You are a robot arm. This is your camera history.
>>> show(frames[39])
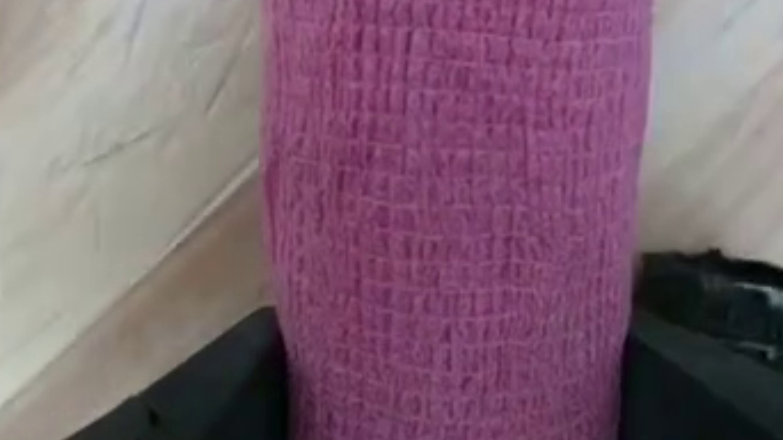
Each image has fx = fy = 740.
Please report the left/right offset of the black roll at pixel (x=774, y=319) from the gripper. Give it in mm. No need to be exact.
47 right
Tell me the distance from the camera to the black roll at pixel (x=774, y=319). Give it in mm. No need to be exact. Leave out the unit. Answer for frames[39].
105
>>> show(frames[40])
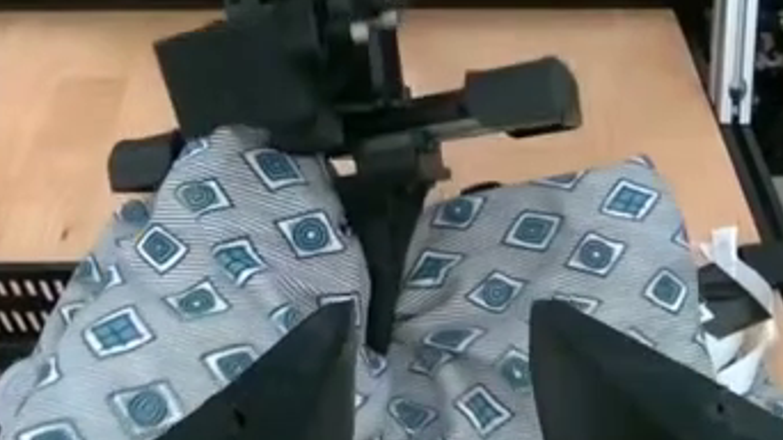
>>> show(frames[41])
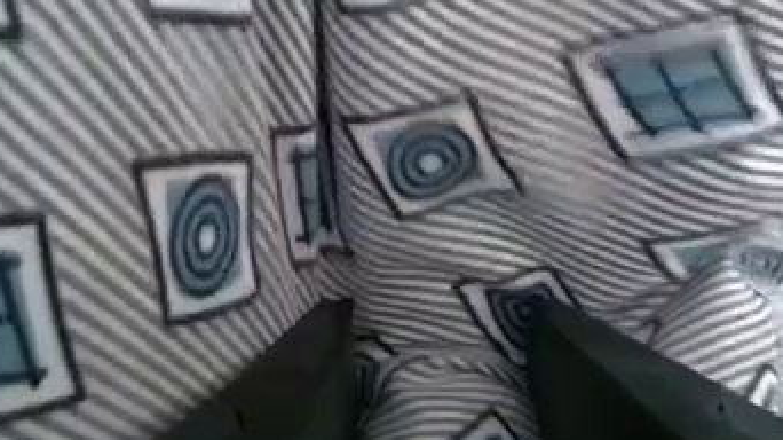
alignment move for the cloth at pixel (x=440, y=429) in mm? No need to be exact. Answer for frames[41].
2 left, 4 down
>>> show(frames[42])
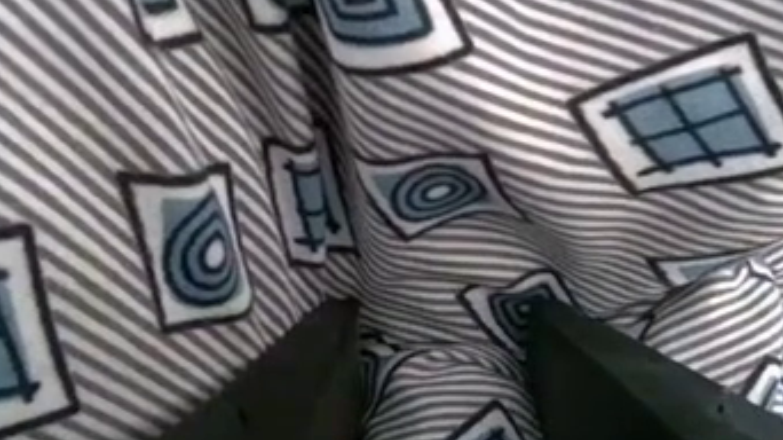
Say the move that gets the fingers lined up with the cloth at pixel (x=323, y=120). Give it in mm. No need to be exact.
16 left, 34 up
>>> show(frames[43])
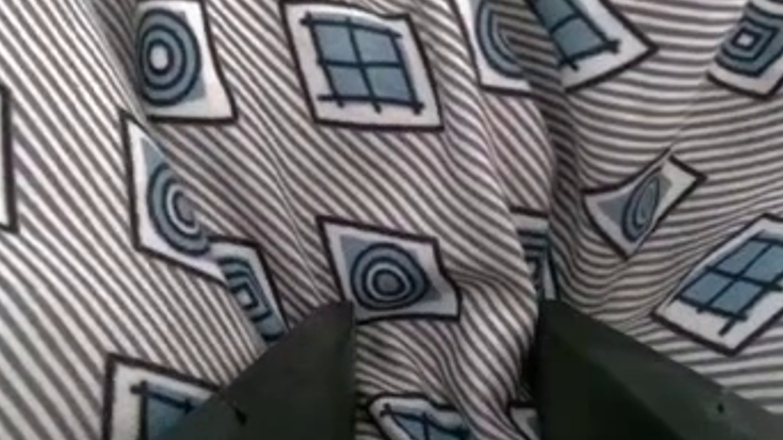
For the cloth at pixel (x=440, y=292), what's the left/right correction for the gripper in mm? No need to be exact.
1 left
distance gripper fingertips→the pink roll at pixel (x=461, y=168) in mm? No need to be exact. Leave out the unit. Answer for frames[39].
40
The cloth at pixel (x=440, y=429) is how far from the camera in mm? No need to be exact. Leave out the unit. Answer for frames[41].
93
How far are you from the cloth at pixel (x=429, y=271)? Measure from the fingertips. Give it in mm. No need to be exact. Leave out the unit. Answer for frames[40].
197
